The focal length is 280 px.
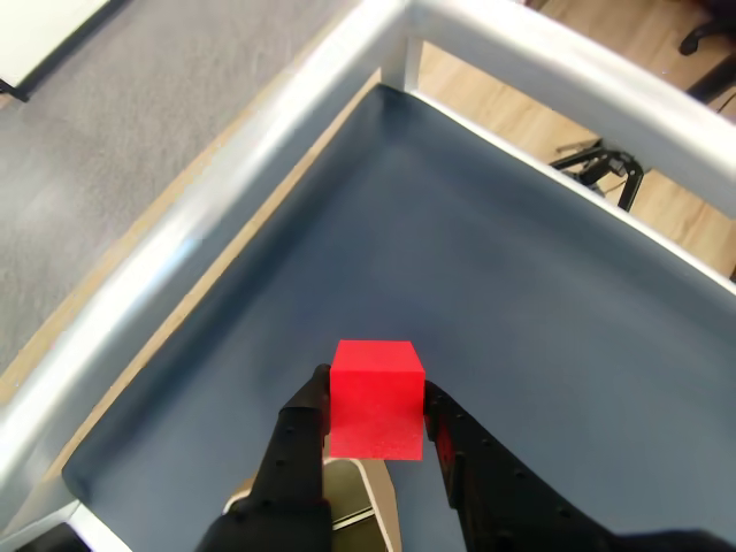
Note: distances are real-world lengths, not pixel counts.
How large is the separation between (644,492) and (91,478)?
423mm

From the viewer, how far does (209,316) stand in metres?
0.211

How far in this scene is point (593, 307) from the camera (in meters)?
0.201

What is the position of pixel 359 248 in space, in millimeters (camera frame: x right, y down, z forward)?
(0, -19, 206)

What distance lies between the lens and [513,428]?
0.677 ft

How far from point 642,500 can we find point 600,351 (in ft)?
0.395

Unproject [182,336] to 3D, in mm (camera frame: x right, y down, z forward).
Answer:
(-133, 45, 212)

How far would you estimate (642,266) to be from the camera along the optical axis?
0.654 feet

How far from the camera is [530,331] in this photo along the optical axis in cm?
20.3

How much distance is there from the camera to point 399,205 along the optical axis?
0.204 m

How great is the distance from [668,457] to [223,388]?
0.335 meters

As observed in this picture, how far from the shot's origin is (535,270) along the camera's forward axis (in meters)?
0.202

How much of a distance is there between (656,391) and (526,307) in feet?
0.372

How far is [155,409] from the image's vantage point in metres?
0.214

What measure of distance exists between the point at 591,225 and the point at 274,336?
0.792 ft

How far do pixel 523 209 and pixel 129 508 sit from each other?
0.375 m

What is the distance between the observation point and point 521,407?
0.206m

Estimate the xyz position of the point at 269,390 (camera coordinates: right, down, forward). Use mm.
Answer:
(-67, 85, 211)
